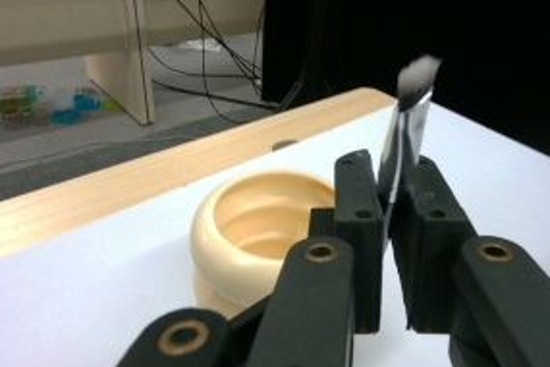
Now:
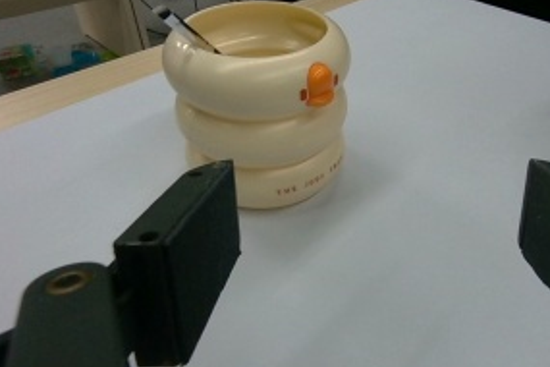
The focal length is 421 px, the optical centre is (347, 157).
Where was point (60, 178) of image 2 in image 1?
[67, 324]
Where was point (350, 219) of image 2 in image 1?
out of view
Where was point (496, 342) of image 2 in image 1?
out of view
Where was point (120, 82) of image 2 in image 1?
[132, 190]
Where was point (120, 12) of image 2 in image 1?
[129, 65]
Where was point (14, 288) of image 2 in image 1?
out of view
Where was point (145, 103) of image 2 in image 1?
[157, 229]
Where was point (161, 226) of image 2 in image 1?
on the gripper
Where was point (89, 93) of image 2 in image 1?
[100, 202]
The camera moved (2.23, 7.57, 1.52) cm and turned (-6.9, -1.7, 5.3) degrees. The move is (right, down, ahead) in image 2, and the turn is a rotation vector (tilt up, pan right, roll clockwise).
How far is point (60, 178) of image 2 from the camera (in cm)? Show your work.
Same point in image 1: (67, 324)
Lens distortion: small
Without the rotation = (67, 324) rotated by (6.9, 1.7, -5.3) degrees = (109, 288)
Parallax in y = 288 - 178 = 110 px
Pixels from centre = 288 - 157 = 131 px
Depth = (focal length · move down - pixels from centre · move ahead) / parallax = (421 · 7.57 - 131 · 1.52) / 110 = (3186.97 - 199.12) / 110 = 2987.85 / 110 = 27.2 cm
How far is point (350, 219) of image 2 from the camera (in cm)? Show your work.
Same point in image 1: out of view, so can't triangulate
Estimated depth ≈ 25.3 cm
